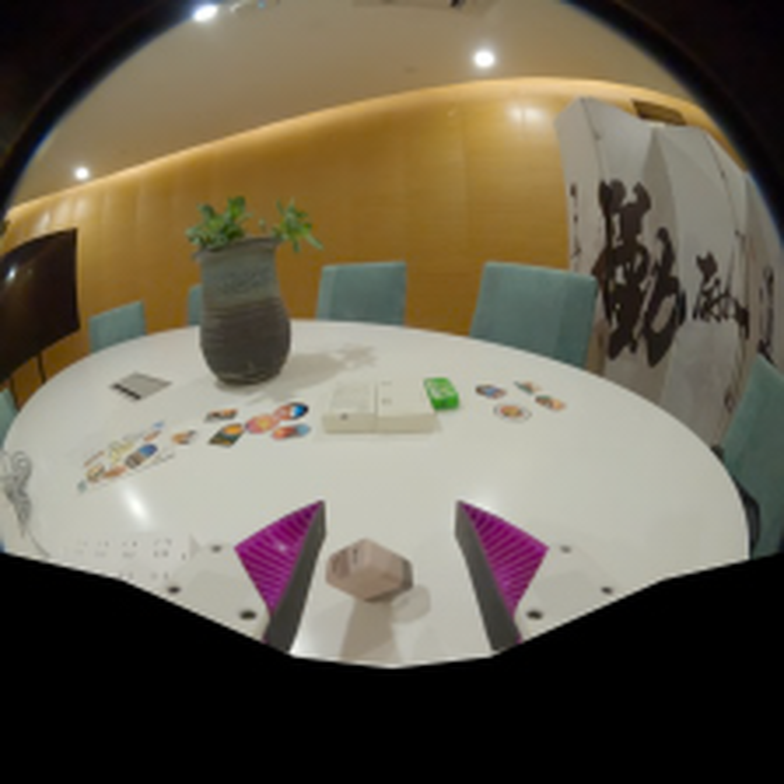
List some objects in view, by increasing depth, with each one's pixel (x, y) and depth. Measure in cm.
- pink polyhedral stone: [369, 572], 15.6 cm
- colourful round sticker: [288, 432], 40.5 cm
- white box: [404, 407], 40.7 cm
- white box: [351, 407], 40.8 cm
- green leafy plant: [218, 229], 42.0 cm
- colourful round sticker: [267, 421], 43.3 cm
- colourful round sticker: [509, 411], 44.3 cm
- colourful round sticker: [292, 411], 46.3 cm
- green box: [439, 390], 47.3 cm
- dark ceramic vase: [243, 320], 49.5 cm
- gray notebook: [138, 386], 58.5 cm
- teal chair: [547, 313], 98.0 cm
- teal chair: [372, 292], 139.6 cm

